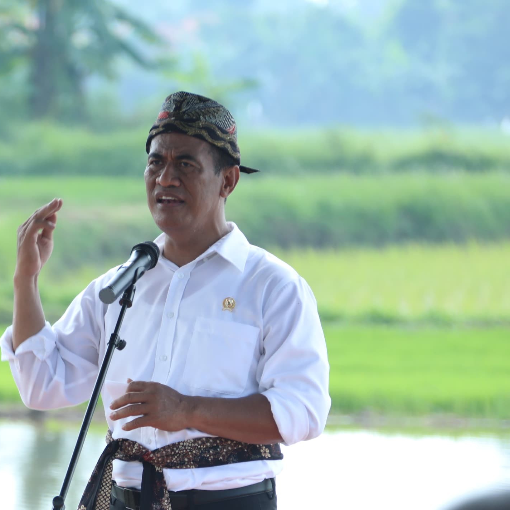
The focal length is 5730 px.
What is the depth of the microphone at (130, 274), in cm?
1026.9
